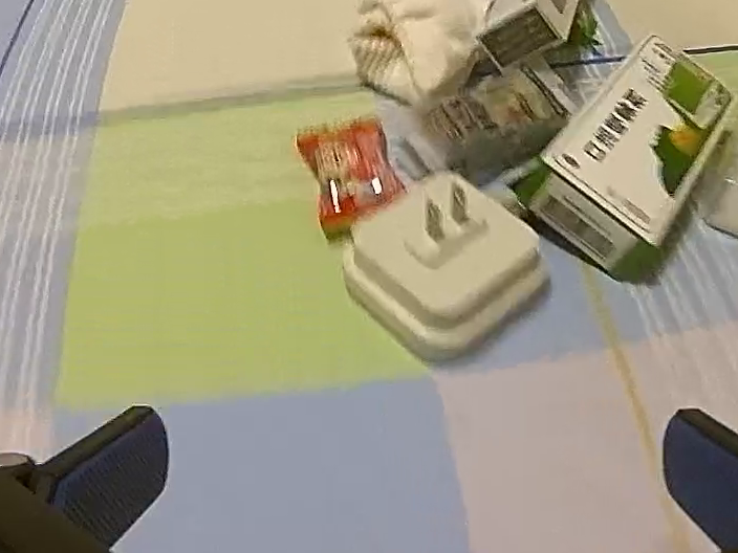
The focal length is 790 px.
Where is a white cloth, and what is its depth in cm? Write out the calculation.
Location: (424, 16)
Edge pixels: (359, 18), (477, 51)
Span in pixels = √((477 - 359)² + (51 - 18)²) = 123 px
True span ≈ 6.0 cm
Depth = focal length × true span / span in pixels = 790 × 6.0 / 123 = 38.5 cm
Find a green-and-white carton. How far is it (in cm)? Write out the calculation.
Location: (622, 168)
Edge pixels: (579, 111), (688, 198)
Span in pixels = √((688 - 579)² + (198 - 111)²) = 139 px
True span ≈ 5.7 cm
Depth = focal length × true span / span in pixels = 790 × 5.7 / 139 = 32.4 cm
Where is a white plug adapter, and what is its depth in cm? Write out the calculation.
Location: (440, 262)
Edge pixels: (376, 317), (508, 211)
Span in pixels = √((508 - 376)² + (317 - 211)²) = 169 px
True span ≈ 6.4 cm
Depth = focal length × true span / span in pixels = 790 × 6.4 / 169 = 29.9 cm
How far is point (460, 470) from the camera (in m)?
0.260
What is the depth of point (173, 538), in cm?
24.2
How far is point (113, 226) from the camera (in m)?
0.334
